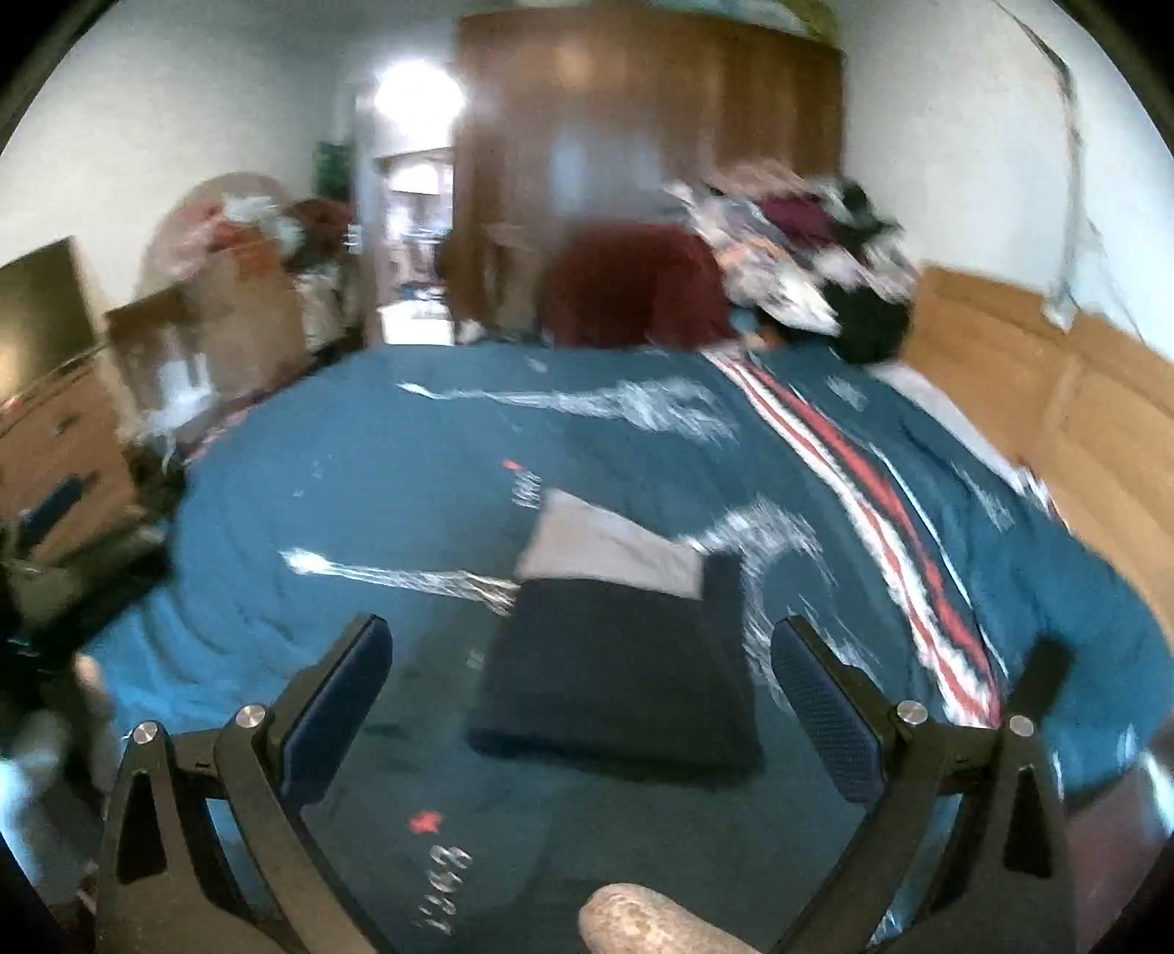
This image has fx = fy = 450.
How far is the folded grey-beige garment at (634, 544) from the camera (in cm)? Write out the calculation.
Actual size: about 20.8 cm
Edge pixels: (531, 535), (694, 550)
Size in pixels = sqrt((694 - 531)^2 + (550 - 535)^2) = 164 px
Distance from the camera = focal length * actual size / size in pixels = 450 * 20.8 / 164 = 57.1 cm
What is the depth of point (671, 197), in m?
1.46
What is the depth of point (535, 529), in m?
0.60
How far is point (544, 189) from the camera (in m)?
1.70
